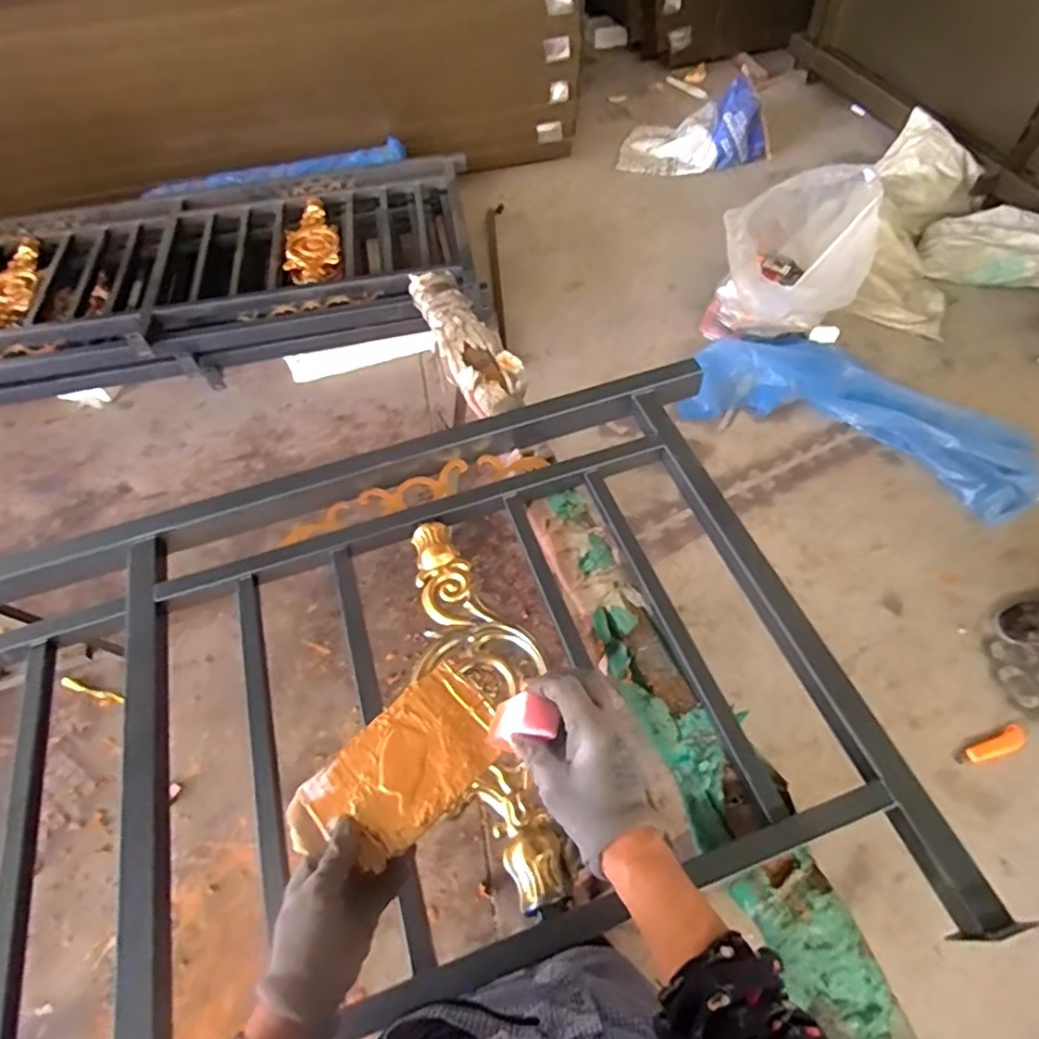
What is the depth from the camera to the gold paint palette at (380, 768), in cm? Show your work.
Edge pixels: (301, 856), (479, 690)
Real size parallel to the image plane ≈ 21.9 cm
Size in the image = √((479 - 301)² + (856 - 690)²) = 243 px
Focal length ≈ 610 px
Depth = focal length · real size / size in the image = 610 · 21.9 / 243 = 55.0 cm
